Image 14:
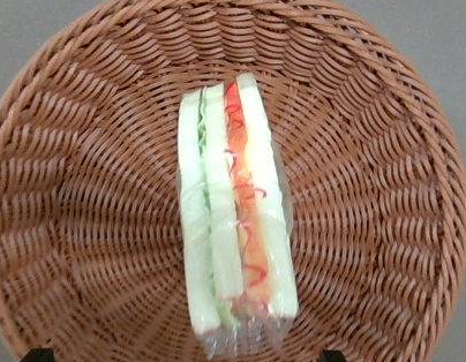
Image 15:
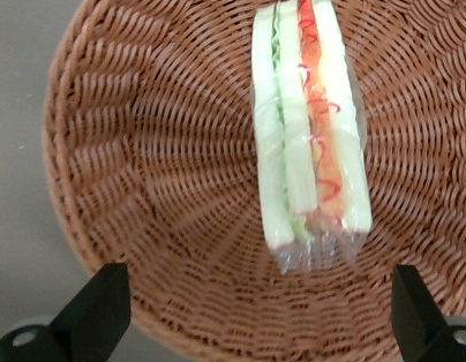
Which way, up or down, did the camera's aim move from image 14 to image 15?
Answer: down
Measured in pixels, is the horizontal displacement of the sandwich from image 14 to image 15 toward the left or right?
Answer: right
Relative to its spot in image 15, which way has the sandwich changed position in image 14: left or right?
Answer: left
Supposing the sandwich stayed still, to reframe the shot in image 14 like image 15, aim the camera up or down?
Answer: down
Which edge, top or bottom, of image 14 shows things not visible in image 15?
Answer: top
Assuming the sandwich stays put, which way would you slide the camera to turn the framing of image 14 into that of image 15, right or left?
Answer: left
